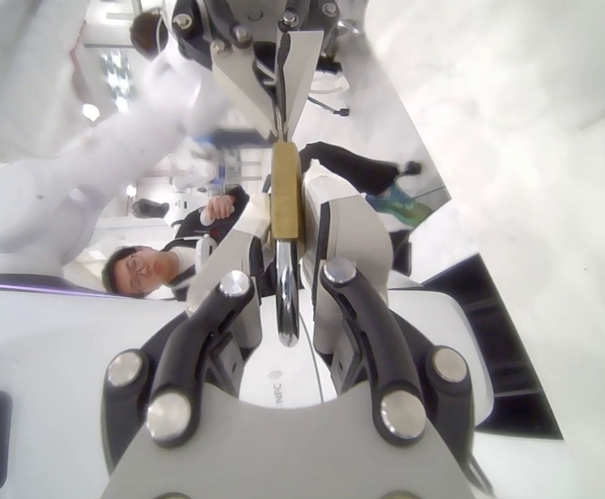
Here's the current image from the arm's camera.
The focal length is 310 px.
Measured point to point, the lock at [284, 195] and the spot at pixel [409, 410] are 7.0 centimetres apart.
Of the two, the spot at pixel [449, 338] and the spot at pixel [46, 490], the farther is the spot at pixel [449, 338].
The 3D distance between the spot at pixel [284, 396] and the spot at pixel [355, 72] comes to 189.3 centimetres.
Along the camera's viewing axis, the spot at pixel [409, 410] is 6.2 centimetres out.
